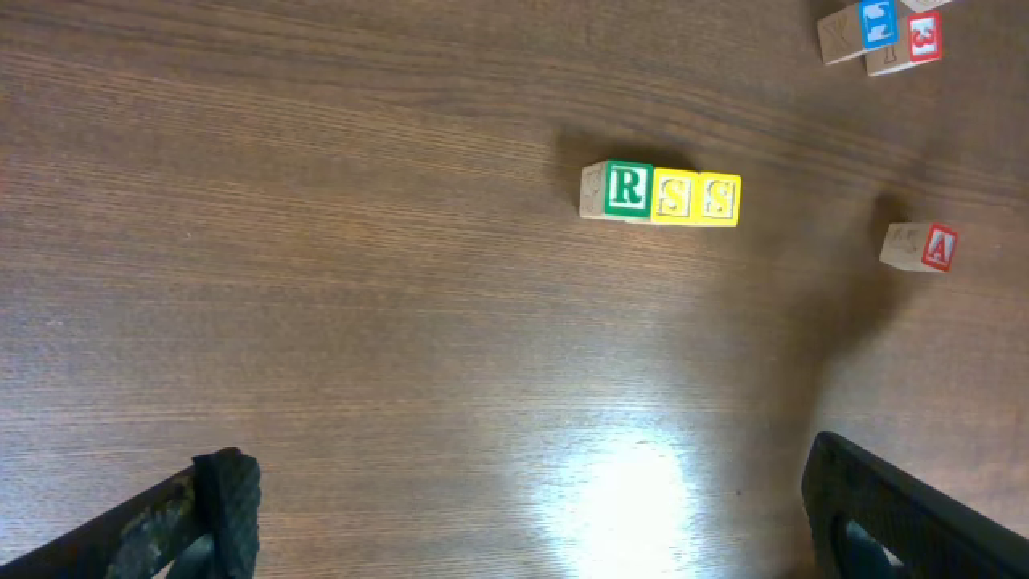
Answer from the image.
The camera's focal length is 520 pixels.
> For the green-marked cube, is its width over 20 millimetres?
yes
